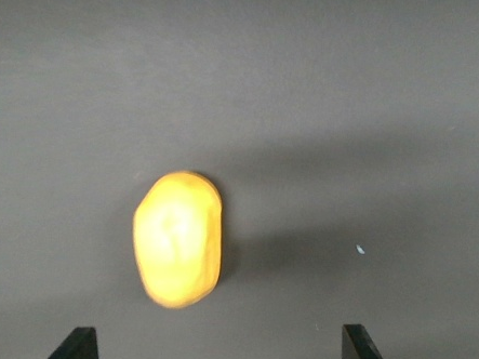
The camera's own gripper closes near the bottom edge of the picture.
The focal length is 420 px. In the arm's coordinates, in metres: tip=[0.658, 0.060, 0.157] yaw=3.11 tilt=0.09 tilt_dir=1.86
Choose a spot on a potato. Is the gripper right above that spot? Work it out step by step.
Potato: pixel (180, 240)
Where the gripper would land: (228, 240)
Error right in the image ≈ -0.030 m
Error up in the image ≈ 0.015 m
Image right, in the arm's axes = (cos(yaw), sin(yaw)) = (cos(3.11), sin(3.11)) = (-1.000, 0.032)
Image up, in the arm's axes = (-sin(yaw), cos(yaw)) = (-0.032, -1.000)
Move = error right × image right + error up × image up = -0.030 × (-1.000, 0.032) + 0.015 × (-0.032, -1.000) = (0.030, -0.016) m
Target = tip + move = (0.658, 0.060) + (0.030, -0.016) = (0.688, 0.044) m
Distance to move = √(0.030² + (-0.016)²) = 0.034 m
Lined up (within 0.02 m)? 0.034 ≥ 0.02, so no
